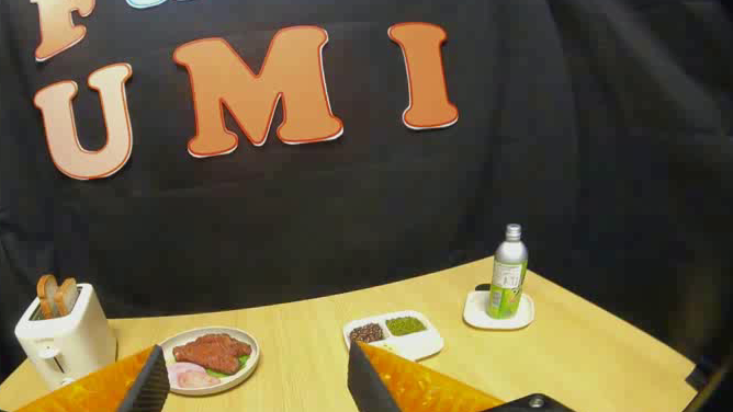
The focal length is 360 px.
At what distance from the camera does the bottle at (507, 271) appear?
56.5 cm.
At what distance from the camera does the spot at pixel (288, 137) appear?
76.3 cm.
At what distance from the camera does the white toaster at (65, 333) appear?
33.7 cm.
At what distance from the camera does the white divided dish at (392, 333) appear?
58.7 cm.
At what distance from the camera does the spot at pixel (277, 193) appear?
78.4 cm.
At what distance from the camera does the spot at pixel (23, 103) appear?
56.8 cm.
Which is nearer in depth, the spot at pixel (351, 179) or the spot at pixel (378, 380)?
The spot at pixel (378, 380).
